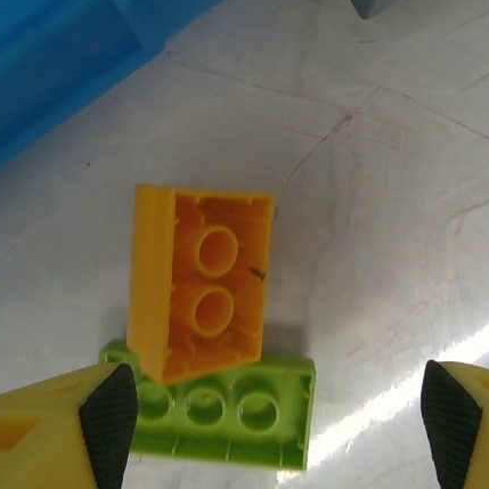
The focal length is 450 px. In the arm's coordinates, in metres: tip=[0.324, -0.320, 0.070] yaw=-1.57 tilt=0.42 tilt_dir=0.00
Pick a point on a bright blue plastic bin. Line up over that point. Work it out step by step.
Bright blue plastic bin: at (57, 26)
Going straight down, the gripper lands at: (277, 322)
Error right in the image ≈ -0.041 m
Error up in the image ≈ 0.071 m
Image right, in the arm's axes = (cos(yaw), sin(yaw)) = (cos(-1.57), sin(-1.57)) = (0.001, -1.000)
Image up, in the arm's axes = (-sin(yaw), cos(yaw)) = (1.000, 0.001)
Move = error right × image right + error up × image up = -0.041 × (0.001, -1.000) + 0.071 × (1.000, 0.001) = (0.071, 0.041) m
Target = tip + move = (0.324, -0.320) + (0.071, 0.041) = (0.395, -0.279) m
Length of the move = √(0.071² + 0.041²) = 0.082 m
Lined up before moving (within 0.02 m)? 0.082 ≥ 0.02, so no
